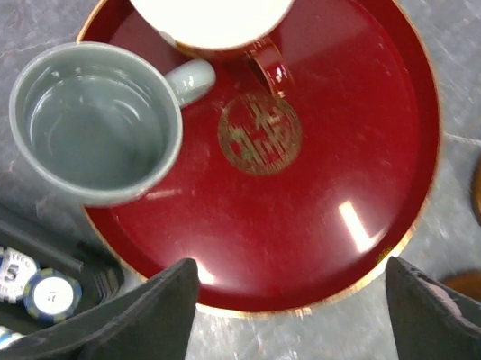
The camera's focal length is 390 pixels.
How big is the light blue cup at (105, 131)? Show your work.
Physical size ≈ 9.5 cm
Opposite edges: (93, 205), (119, 47)
Size in pixels = √((119 - 93)² + (205 - 47)²) = 160 px
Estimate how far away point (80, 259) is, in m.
0.280
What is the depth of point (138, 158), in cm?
28.7
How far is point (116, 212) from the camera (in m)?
0.321
